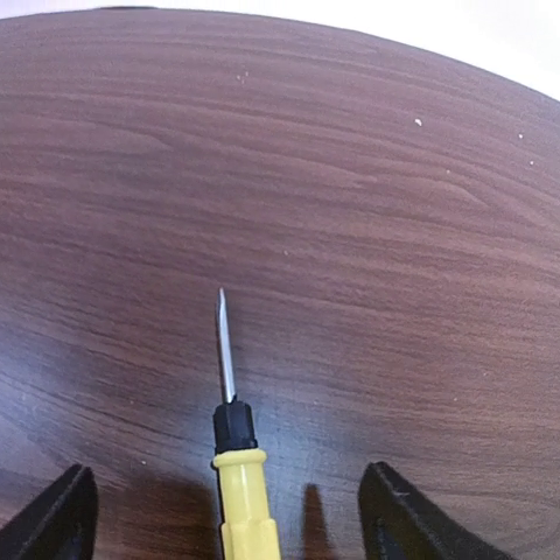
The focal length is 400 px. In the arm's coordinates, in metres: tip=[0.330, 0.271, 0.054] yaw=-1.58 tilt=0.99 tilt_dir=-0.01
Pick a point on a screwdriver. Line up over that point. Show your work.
Screwdriver: pixel (249, 527)
Spot straight below the gripper: (230, 492)
Offset right in the picture ≈ 0.005 m
Offset up in the picture ≈ -0.012 m
Picture right, in the arm's axes = (cos(yaw), sin(yaw)) = (cos(-1.58), sin(-1.58)) = (-0.009, -1.000)
Picture up, in the arm's axes = (-sin(yaw), cos(yaw)) = (1.000, -0.009)
Move = offset right * picture right + offset up * picture up = 0.005 * (-0.009, -1.000) + (-0.012) * (1.000, -0.009) = (-0.012, -0.005) m
Goal = tip + move = (0.330, 0.271) + (-0.012, -0.005) = (0.318, 0.266) m
Distance to move = sqrt((-0.012)^2 + (-0.005)^2) = 0.013 m
Lined up to begin with (within 0.02 m)? 0.013 < 0.02, so yes
